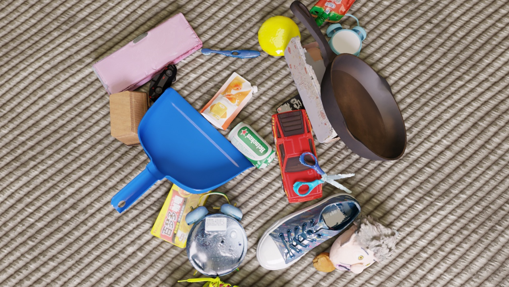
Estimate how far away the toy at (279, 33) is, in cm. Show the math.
Edge pixels: (291, 19), (263, 50)
Physical size ≈ 9.3 cm
Apparent size = √((291 - 263)² + (50 - 19)²) = 42 px
Focal length ≈ 360 px
Depth = focal length × physical size / apparent size = 360 × 9.3 / 42 = 79.7 cm
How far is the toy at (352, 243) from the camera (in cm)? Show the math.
Edge pixels: (321, 271), (377, 221)
Physical size ≈ 14.4 cm
Apparent size = √((377 - 321)² + (271 - 221)²) = 75 px
Depth = focal length × physical size / apparent size = 360 × 14.4 / 75 = 69.1 cm
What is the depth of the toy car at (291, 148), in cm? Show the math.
Edge pixels: (288, 111), (305, 201)
Physical size ≈ 18.9 cm
Apparent size = √((305 - 288)² + (201 - 111)²) = 92 px
Depth = focal length × physical size / apparent size = 360 × 18.9 / 92 = 74.0 cm
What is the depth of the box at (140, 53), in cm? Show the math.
Edge pixels: (101, 83), (191, 27)
Physical size ≈ 23.2 cm
Apparent size = √((191 - 101)² + (83 - 27)²) = 106 px
Depth = focal length × physical size / apparent size = 360 × 23.2 / 106 = 78.8 cm
